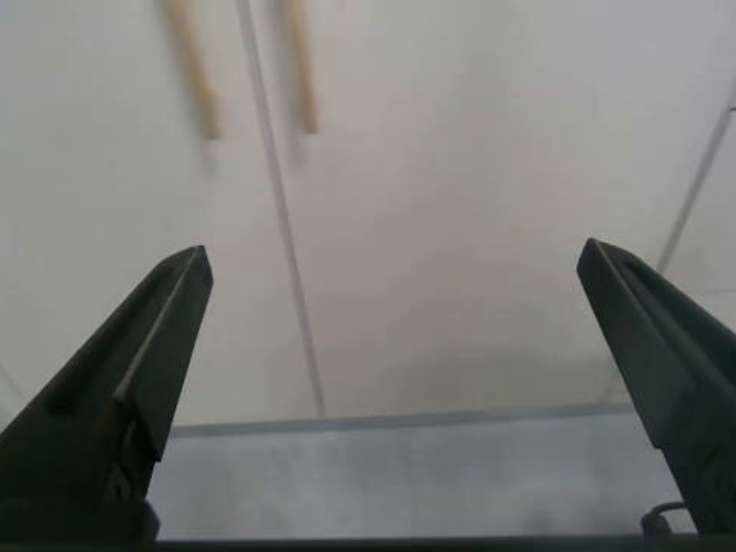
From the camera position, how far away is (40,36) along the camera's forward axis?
1.188ft

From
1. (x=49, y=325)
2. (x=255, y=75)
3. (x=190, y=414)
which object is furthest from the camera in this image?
(x=190, y=414)

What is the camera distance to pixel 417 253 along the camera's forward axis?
524mm

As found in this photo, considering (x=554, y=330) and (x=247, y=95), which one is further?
(x=554, y=330)

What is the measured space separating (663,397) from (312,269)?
45.3 cm

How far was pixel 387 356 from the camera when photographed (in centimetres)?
64.6

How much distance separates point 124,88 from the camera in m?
0.392

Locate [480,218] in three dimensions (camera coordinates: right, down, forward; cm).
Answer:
(11.0, -5.7, 49.6)

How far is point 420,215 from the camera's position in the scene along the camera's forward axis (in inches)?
19.30

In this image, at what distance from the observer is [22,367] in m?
0.639

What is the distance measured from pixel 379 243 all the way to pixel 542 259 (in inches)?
6.93

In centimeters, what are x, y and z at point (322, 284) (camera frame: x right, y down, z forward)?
(-5.1, 0.9, 55.2)

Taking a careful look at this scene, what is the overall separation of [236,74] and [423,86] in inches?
5.78

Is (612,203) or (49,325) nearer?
(612,203)

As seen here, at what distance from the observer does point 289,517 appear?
2.547ft

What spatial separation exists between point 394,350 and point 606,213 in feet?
0.955

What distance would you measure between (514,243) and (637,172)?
0.418ft

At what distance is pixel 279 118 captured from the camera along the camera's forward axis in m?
0.415

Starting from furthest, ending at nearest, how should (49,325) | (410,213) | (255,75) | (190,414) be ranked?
(190,414), (49,325), (410,213), (255,75)

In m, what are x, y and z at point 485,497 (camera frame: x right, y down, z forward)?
(0.181, 0.343, 0.774)

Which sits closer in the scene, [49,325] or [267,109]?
[267,109]

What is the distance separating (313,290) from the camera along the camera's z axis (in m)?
0.558

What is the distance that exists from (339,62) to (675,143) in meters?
0.305
